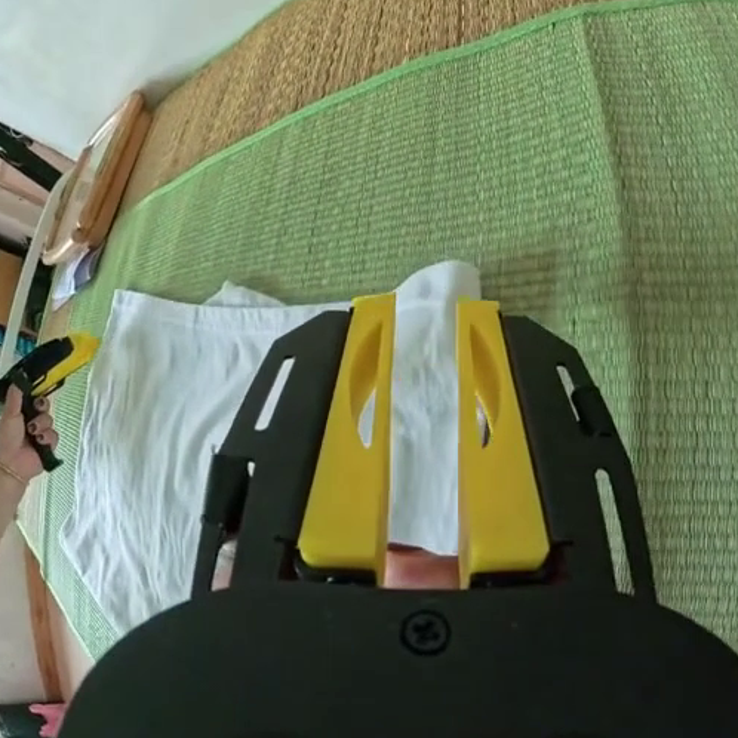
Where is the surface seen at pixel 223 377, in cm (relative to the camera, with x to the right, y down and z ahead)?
(-13.2, 0.9, 36.8)

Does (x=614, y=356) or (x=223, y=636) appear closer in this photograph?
(x=223, y=636)

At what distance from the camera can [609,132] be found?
0.637 feet

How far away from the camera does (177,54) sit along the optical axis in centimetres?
61.6

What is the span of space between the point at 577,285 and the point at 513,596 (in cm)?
19.2

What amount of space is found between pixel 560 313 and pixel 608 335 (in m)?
0.029

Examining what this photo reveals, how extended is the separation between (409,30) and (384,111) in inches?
4.26

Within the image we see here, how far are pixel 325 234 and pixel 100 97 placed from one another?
89.9 centimetres

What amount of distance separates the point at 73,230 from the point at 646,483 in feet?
3.055

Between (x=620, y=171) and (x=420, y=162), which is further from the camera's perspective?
(x=420, y=162)

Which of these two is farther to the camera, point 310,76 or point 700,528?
point 310,76

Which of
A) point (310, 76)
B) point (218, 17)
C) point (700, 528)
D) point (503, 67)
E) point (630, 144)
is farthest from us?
point (218, 17)

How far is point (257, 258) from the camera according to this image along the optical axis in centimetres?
38.5

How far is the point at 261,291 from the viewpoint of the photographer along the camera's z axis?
37.0cm

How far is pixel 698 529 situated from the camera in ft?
0.485

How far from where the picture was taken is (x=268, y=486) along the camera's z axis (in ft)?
0.244

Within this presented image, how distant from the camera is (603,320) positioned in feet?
0.621

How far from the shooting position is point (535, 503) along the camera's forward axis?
6.8cm

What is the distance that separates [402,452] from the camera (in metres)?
0.242

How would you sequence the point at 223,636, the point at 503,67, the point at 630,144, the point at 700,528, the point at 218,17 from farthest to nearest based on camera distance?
the point at 218,17, the point at 503,67, the point at 630,144, the point at 700,528, the point at 223,636

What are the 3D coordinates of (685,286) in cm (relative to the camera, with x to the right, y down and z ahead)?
(15.7, -3.7, 16.5)

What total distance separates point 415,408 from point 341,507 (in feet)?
0.558

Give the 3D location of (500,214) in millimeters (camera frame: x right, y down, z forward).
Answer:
(81, -96, 237)
